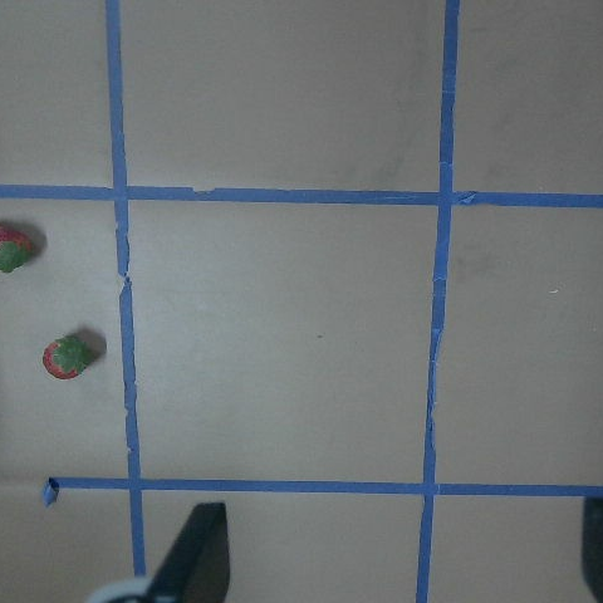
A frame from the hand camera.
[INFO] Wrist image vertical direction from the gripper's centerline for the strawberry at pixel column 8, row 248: up
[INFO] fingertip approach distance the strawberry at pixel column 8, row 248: 0.265 m
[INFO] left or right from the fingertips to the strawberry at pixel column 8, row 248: left
